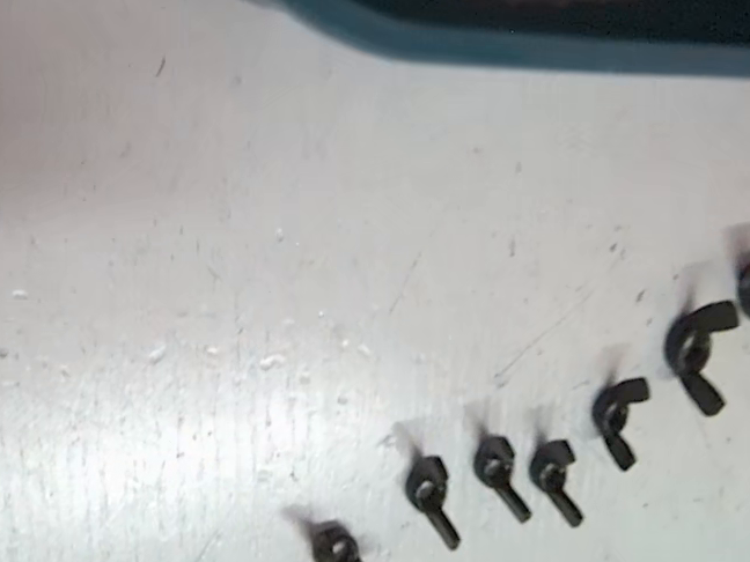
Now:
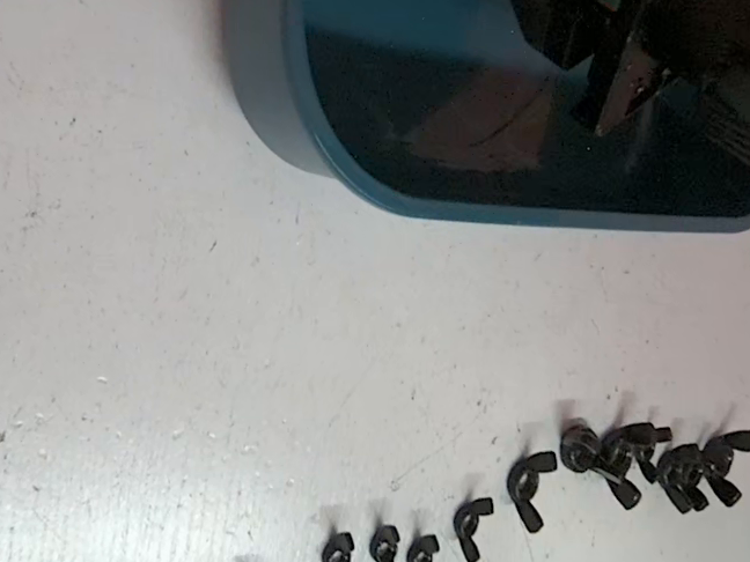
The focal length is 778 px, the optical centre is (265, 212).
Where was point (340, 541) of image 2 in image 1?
[428, 468]
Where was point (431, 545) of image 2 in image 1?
[562, 453]
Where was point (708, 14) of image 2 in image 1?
moved
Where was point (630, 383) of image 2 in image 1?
out of view
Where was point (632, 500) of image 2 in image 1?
out of view
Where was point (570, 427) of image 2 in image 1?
out of view
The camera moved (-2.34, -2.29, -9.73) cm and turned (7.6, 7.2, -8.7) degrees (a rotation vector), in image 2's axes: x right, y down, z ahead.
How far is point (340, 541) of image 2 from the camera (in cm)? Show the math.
Match in image 1: (428, 468)
Lens distortion: small, but non-square pixels can throw off triangulation
Estimated depth ≈ 30.2 cm
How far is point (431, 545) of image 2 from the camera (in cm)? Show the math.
Match in image 1: (562, 453)
Lens distortion: small, but non-square pixels can throw off triangulation
Estimated depth ≈ 31.9 cm
